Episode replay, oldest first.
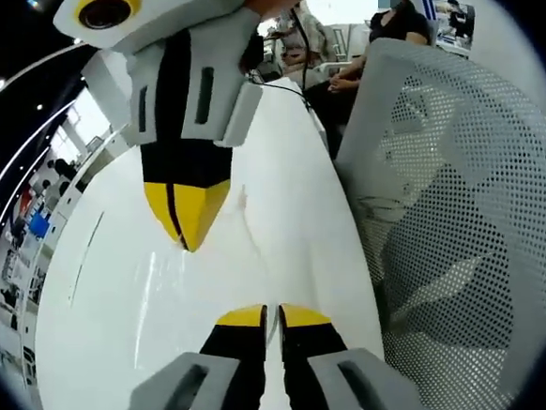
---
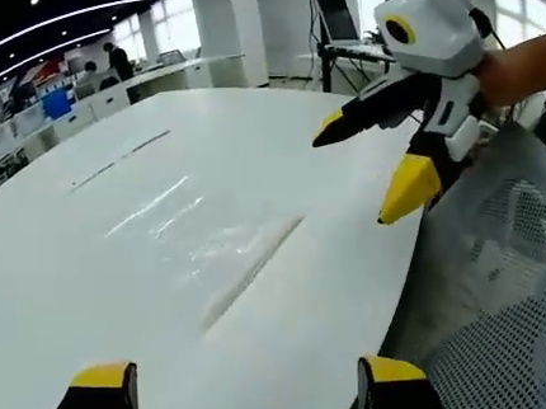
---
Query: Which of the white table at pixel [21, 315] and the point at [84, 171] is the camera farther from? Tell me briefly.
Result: The point at [84, 171], it's more distant.
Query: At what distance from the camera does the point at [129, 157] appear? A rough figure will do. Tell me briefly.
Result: It's about 21 in away.
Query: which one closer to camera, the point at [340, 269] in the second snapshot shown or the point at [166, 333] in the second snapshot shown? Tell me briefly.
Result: The point at [166, 333] in the second snapshot shown is nearer.
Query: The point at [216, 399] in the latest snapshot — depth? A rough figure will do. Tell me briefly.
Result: 6 in or so.
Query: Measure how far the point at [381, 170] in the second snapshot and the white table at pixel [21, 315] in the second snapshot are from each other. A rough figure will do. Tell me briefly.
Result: Roughly 22 in.
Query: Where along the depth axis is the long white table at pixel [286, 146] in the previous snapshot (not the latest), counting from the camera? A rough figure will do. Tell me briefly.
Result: 12 in from the camera.
